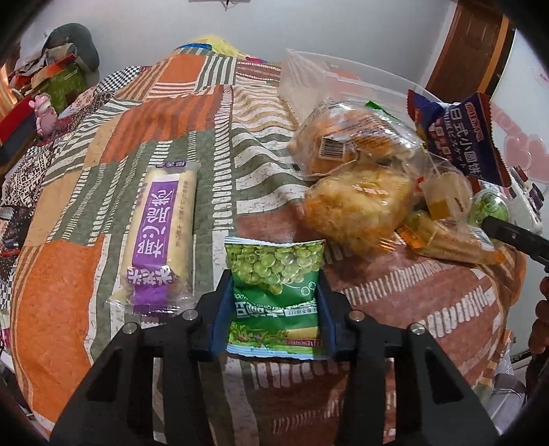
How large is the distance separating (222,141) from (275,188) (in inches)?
3.42

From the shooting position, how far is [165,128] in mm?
211

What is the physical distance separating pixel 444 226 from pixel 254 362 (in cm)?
14.3

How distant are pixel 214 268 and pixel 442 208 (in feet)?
0.49

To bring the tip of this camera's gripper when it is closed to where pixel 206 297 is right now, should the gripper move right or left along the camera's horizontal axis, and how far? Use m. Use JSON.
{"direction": "left", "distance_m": 0.031}

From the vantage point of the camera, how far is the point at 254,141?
0.18 metres

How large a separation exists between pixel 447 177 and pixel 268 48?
5.318 feet

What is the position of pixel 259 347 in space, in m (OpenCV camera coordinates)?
(-0.008, 0.063, 0.092)

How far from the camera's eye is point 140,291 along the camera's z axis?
0.322 feet

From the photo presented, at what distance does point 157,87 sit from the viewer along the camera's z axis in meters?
0.39

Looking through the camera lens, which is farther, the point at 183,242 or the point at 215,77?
the point at 215,77

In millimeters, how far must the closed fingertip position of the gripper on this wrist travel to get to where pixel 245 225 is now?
41

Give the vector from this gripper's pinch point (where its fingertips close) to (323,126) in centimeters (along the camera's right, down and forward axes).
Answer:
(3.4, -10.1, 0.3)

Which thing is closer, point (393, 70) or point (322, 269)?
point (322, 269)

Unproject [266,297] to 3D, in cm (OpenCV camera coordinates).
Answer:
(-0.4, 3.7, 9.9)

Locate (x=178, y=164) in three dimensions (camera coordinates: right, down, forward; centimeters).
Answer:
(-7.8, -4.7, 15.3)

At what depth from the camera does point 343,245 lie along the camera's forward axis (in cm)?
11.0

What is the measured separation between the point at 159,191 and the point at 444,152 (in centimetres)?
21.8

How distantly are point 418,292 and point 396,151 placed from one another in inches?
3.72

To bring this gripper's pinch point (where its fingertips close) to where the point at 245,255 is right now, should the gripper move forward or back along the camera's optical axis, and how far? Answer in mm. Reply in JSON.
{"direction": "back", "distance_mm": 28}

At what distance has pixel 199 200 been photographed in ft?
0.52

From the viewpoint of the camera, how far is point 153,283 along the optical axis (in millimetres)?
101

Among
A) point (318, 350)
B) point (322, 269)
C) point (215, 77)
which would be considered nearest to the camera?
point (318, 350)

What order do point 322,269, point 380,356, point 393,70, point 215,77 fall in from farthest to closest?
point 393,70, point 215,77, point 322,269, point 380,356

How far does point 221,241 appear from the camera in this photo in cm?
13.8

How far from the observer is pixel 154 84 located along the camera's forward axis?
1.298 feet

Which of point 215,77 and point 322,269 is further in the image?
point 215,77
